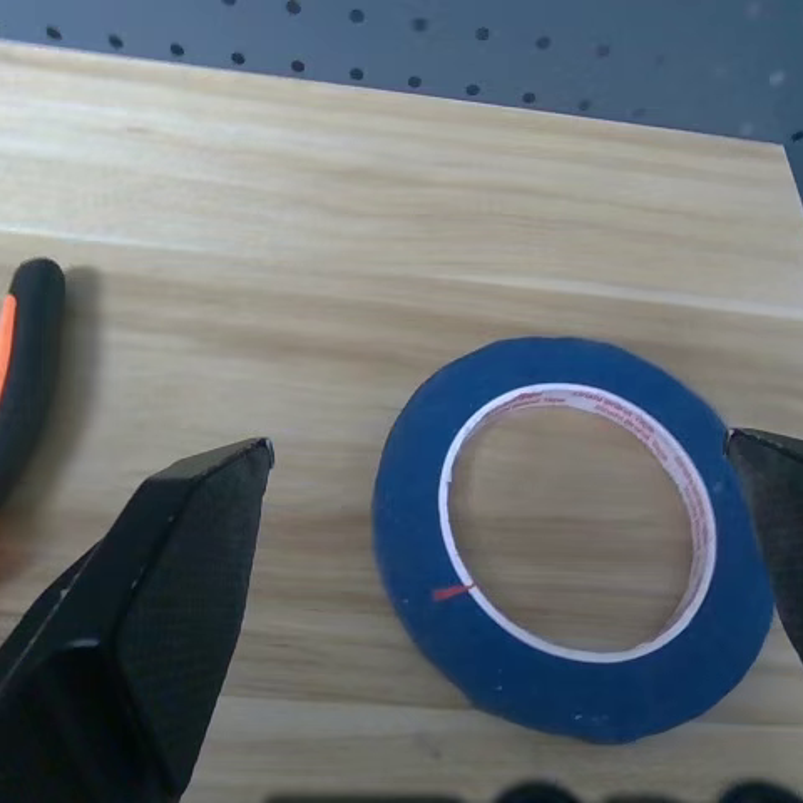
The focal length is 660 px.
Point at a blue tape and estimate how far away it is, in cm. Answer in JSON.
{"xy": [609, 698], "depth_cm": 14.6}
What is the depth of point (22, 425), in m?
0.16
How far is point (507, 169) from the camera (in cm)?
24.9
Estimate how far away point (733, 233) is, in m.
0.24
